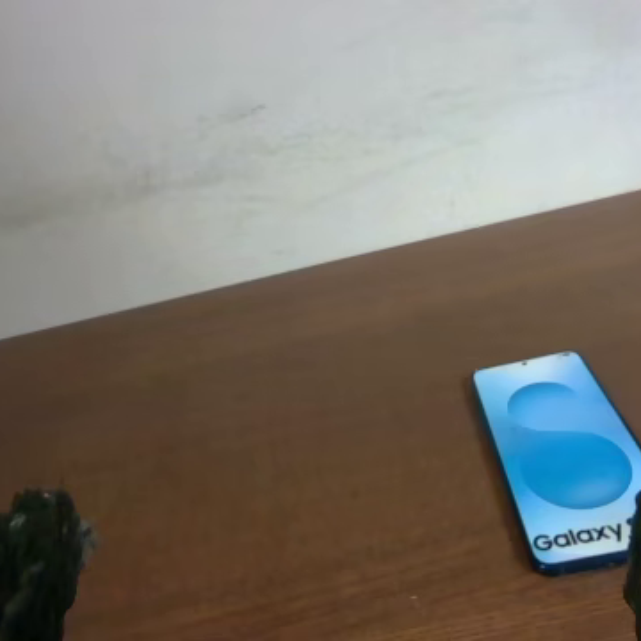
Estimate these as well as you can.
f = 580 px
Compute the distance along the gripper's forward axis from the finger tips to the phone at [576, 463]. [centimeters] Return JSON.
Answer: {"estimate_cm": 17.5}
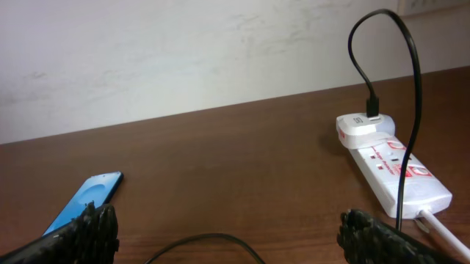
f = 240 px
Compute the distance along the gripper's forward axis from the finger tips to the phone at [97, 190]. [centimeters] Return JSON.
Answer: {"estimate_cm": 25.4}
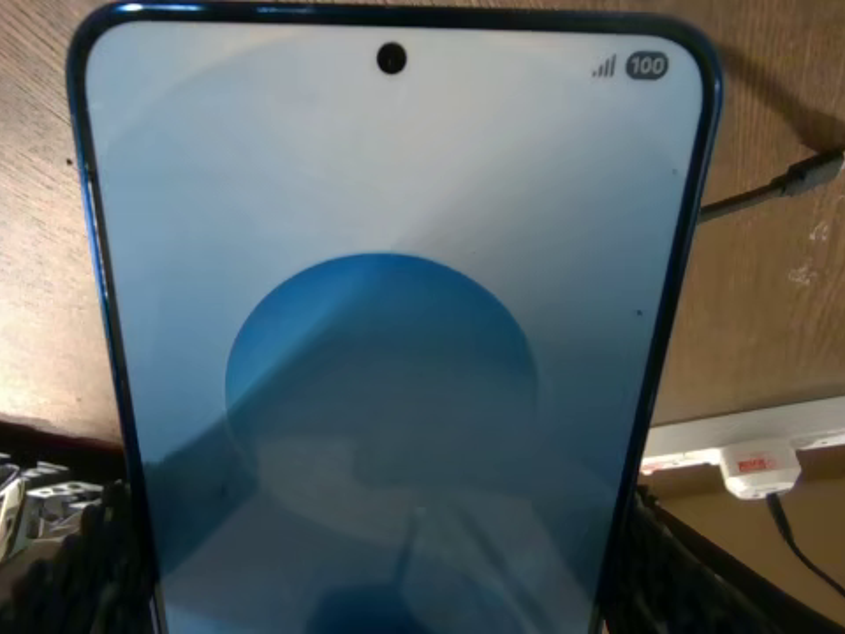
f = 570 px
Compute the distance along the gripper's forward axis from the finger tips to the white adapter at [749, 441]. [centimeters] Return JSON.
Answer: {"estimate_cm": 28.1}
